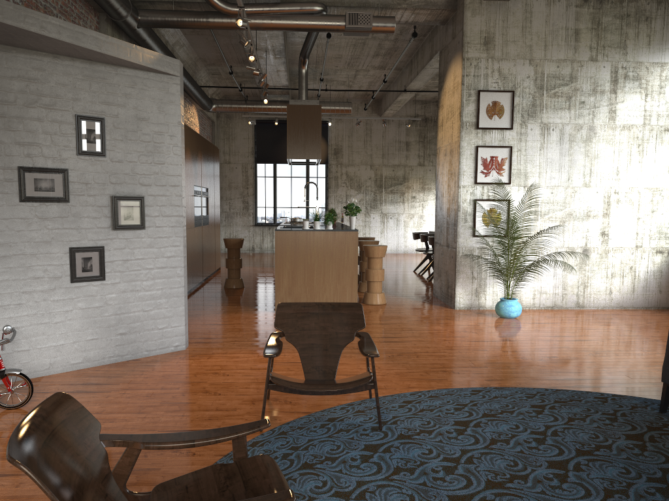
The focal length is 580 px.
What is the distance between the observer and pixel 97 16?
27.2ft

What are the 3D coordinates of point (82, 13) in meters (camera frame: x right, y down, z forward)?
(-3.36, -3.41, 7.71)

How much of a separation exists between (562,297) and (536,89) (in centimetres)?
326

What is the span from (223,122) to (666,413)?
1730 cm

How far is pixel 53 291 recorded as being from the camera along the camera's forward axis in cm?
540

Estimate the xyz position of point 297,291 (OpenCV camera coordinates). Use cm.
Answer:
(-56, 34, 873)

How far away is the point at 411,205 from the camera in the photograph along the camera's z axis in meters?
20.1

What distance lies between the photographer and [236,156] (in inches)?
771

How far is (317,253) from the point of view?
8.68 metres

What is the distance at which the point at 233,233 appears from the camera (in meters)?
19.9

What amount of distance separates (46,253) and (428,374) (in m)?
3.74

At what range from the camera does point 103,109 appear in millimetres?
5589

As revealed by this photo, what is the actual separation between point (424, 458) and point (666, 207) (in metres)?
7.52

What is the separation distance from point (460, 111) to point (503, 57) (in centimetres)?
102

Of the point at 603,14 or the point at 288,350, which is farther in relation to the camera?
the point at 603,14

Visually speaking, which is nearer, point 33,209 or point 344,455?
point 344,455

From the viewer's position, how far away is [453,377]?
17.9 feet

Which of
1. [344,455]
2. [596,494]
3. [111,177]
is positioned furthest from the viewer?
[111,177]

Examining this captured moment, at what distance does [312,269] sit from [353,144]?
11917 mm

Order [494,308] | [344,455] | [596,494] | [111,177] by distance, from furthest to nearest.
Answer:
[494,308] → [111,177] → [344,455] → [596,494]

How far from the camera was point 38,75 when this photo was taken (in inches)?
203

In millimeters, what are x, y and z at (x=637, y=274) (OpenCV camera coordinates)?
(4833, 82, 9242)

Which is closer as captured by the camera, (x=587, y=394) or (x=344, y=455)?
(x=344, y=455)
